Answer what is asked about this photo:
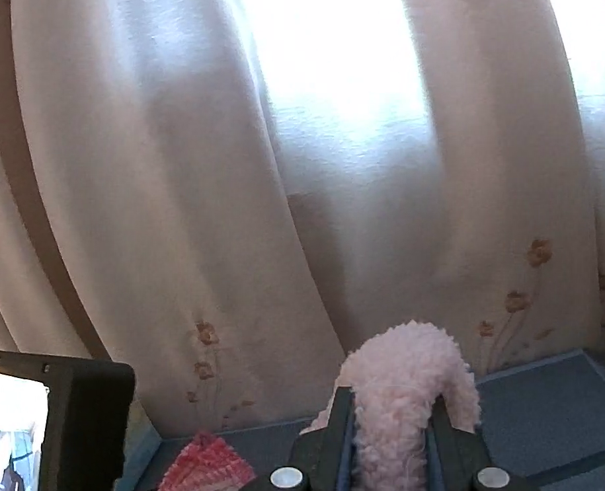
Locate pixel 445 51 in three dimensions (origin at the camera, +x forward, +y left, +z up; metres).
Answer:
(0.199, -0.074, 0.111)

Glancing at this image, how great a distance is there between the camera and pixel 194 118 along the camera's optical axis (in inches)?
9.01

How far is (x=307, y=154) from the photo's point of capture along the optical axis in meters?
0.24

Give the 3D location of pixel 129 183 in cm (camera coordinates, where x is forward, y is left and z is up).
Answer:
(24.9, 11.4, 4.2)

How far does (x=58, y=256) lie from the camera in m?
0.29

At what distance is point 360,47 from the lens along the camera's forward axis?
0.21 m

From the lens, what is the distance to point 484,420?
0.22 m

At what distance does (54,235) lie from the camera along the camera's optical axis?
278mm

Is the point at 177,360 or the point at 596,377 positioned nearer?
the point at 596,377

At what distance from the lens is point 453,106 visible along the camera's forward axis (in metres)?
0.21

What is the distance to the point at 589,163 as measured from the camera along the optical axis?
20.3cm

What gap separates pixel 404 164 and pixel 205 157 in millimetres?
117

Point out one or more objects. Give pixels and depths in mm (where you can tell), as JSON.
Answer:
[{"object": "cloth", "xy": [211, 464], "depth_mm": 194}, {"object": "fluffy pink ring", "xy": [400, 461]}]

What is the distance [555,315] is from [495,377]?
0.06 meters

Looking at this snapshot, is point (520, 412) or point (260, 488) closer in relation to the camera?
point (260, 488)

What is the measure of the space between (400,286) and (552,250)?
0.338ft

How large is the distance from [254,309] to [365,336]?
77 millimetres

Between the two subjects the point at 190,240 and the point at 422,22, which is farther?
the point at 190,240
